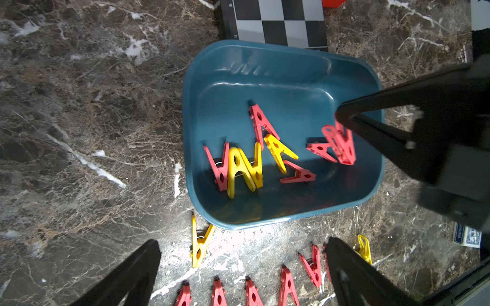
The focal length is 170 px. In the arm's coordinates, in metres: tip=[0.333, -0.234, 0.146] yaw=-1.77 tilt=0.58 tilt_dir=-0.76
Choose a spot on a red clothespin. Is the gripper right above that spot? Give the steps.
Red clothespin: pixel (340, 145)
Where the gripper would land: (210, 198)
Offset right in the picture ≈ 0.127 m
Offset up in the picture ≈ 0.054 m
Picture right, in the arm's axes = (cos(yaw), sin(yaw)) = (cos(-1.77), sin(-1.77)) = (-0.198, -0.980)
Picture up, in the arm's axes = (-sin(yaw), cos(yaw)) = (0.980, -0.198)
Move = offset right * picture right + offset up * picture up = 0.127 * (-0.198, -0.980) + 0.054 * (0.980, -0.198) = (0.028, -0.135) m
Goal = tip + move = (0.333, -0.234) + (0.028, -0.135) = (0.361, -0.369) m
Length of the move = sqrt(0.028^2 + (-0.135)^2) = 0.138 m
Lined up (within 0.02 m)? 0.138 >= 0.02, so no
